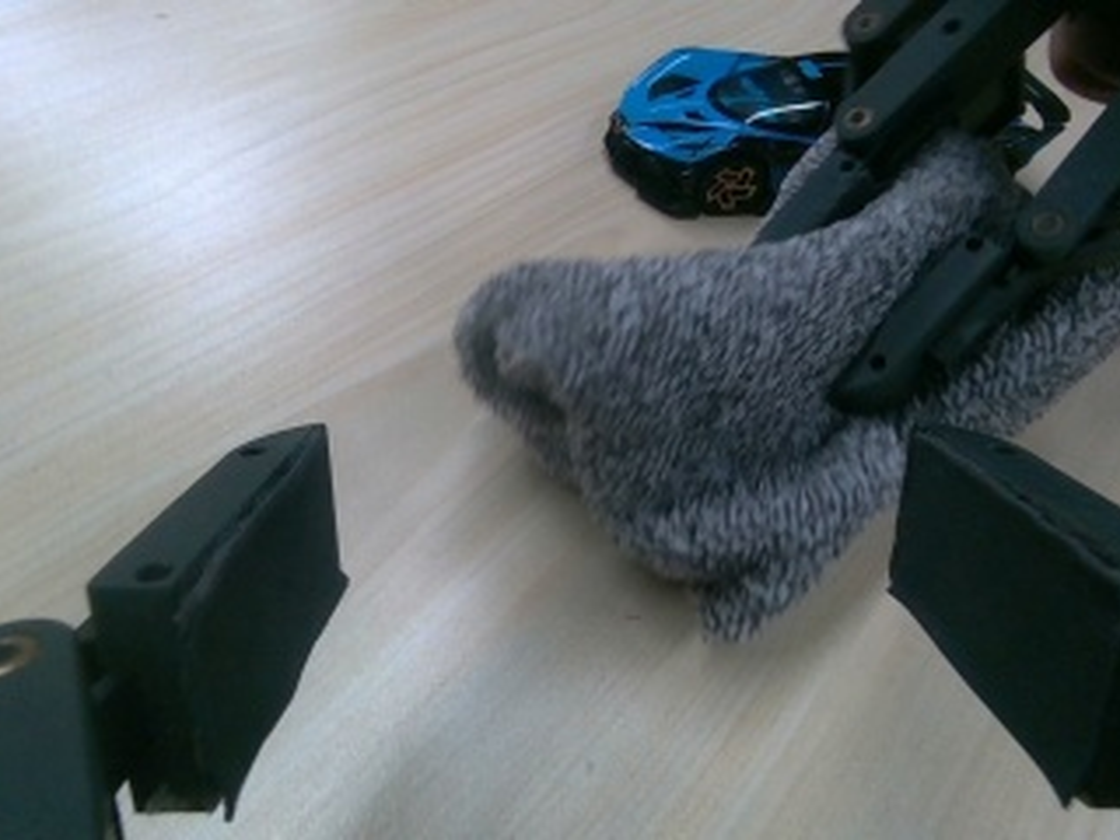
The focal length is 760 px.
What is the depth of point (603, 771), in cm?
13.9
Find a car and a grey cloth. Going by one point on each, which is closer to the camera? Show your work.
Car: pixel (726, 113), depth ≈ 24.7 cm
Grey cloth: pixel (659, 362), depth ≈ 13.0 cm
Comparison: 13.0 < 24.7
Closer: grey cloth
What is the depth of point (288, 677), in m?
0.081
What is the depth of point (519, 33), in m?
0.319
